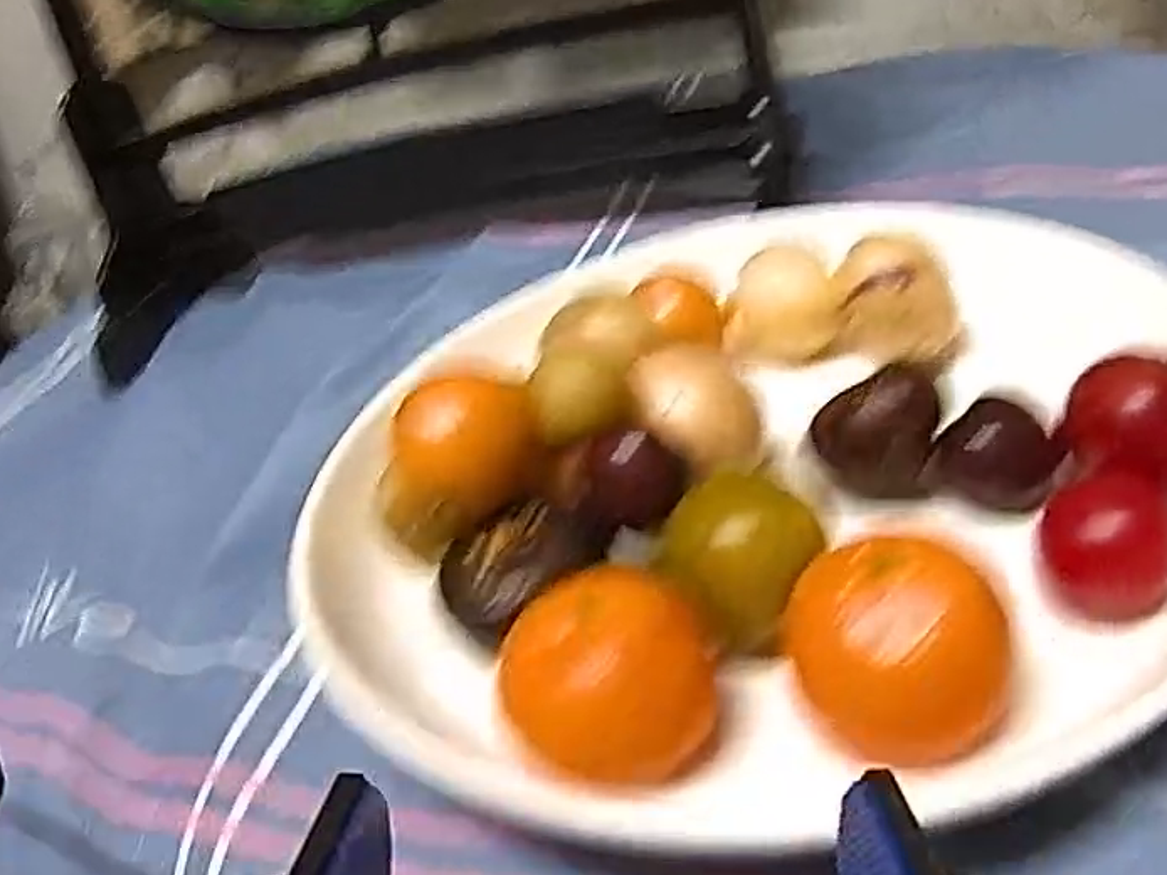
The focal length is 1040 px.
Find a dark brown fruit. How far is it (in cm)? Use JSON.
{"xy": [880, 426], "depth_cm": 24.8}
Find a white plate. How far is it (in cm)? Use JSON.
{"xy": [1048, 296], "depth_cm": 29.4}
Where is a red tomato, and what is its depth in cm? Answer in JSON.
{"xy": [1103, 532], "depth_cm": 19.8}
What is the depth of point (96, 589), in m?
0.322
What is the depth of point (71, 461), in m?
0.428
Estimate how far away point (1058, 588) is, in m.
0.207
